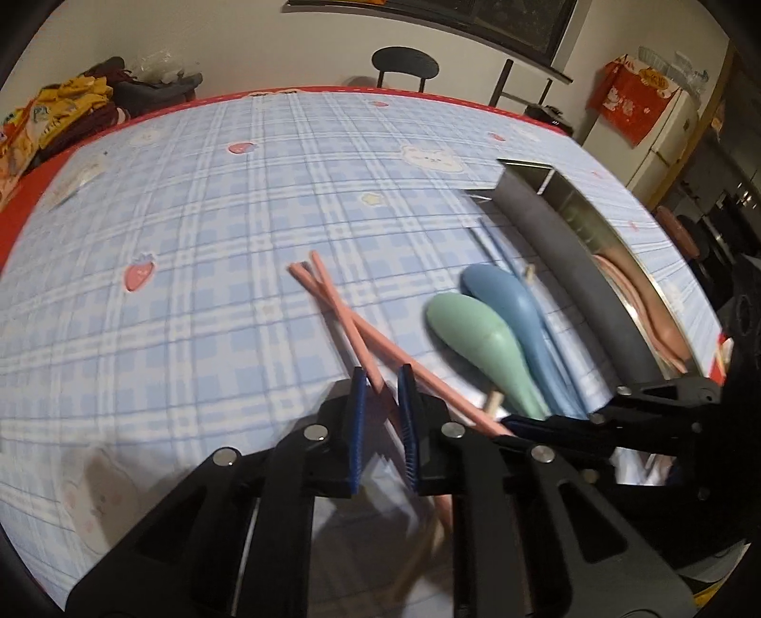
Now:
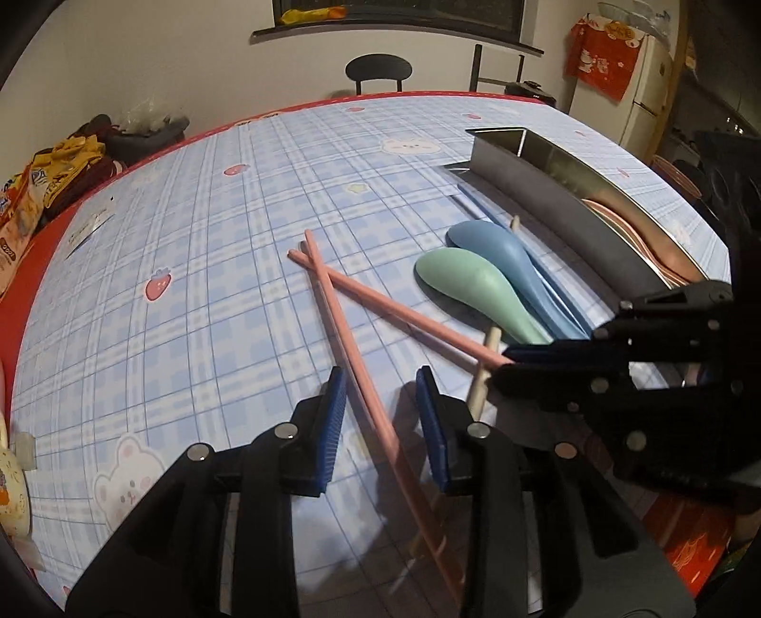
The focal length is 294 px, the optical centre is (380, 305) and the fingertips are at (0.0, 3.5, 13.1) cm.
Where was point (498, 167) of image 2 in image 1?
[520, 204]
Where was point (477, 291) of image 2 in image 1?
[484, 351]
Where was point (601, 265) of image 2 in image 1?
[602, 330]
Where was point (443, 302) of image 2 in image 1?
[448, 355]
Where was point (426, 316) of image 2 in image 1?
[429, 370]
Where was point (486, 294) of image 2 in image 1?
[494, 355]
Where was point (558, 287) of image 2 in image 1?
[560, 354]
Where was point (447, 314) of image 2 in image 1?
[450, 369]
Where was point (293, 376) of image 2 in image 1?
[282, 417]
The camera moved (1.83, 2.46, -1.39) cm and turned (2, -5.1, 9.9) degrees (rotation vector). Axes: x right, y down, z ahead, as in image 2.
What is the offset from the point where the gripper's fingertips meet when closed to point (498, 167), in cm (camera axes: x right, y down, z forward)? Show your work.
Same point in image 1: (520, 204)
Lens distortion: large, but it has little effect on this depth
Corrected for the turn = (520, 204) rotated by (-2, 5.1, -9.9) degrees = (532, 186)
Shift in x = 532 - 498 = 34 px
Pixels from centre = 532 - 380 = 152 px
Depth = (focal length * move right - pixels from centre * move ahead) / shift = (294 * 1.83 - 152 * (-1.39)) / 34 = (538.02 - (-211.28)) / 34 = 749.3 / 34 = 22.0 cm
Right of the camera: about 10.3 cm
Down from the camera: about -12.0 cm
Offset = (right, down, depth) - fingertips = (10.3, -12.0, 22.0) - (0.0, 3.5, 13.1) = (10.3, -15.5, 8.9) cm
Between the fingers? no
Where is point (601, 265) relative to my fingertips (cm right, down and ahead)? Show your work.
Same point in image 1: (602, 330)
Lens distortion: too large to triangulate
Depth: about 17.0 cm
Right of the camera: about 16.3 cm
Down from the camera: about -2.9 cm
Offset = (right, down, depth) - fingertips = (16.3, -2.9, 17.0) - (0.0, 3.5, 13.1) = (16.3, -6.4, 3.9) cm
Between the fingers? no
